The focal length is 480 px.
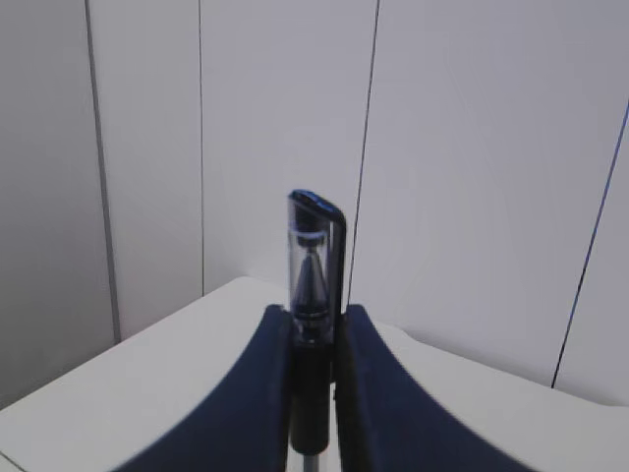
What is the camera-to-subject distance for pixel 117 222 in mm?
1377

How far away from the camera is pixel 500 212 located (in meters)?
0.814

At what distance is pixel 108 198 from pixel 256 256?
52.2 cm

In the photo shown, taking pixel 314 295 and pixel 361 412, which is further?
pixel 314 295

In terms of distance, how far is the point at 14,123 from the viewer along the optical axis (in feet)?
3.603

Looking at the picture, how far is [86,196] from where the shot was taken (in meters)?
1.305

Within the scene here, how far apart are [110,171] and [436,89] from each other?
3.041 feet

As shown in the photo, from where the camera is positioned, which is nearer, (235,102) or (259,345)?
(259,345)

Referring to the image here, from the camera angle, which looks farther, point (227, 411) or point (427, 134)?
point (427, 134)

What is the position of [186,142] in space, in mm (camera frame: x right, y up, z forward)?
(-310, 179, 1151)

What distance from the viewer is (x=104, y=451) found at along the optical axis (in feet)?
2.138

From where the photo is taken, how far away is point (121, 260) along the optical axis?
1421mm

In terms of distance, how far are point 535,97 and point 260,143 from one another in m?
0.541

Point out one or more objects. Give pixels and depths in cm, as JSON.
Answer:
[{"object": "capped pen", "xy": [314, 265], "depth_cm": 10.2}]

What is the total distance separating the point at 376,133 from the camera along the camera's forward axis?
0.891m

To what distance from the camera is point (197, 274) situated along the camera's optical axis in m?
1.267

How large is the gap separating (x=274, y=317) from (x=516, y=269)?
0.802m

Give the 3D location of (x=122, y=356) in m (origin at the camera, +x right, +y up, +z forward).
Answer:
(-0.340, -0.244, 0.851)
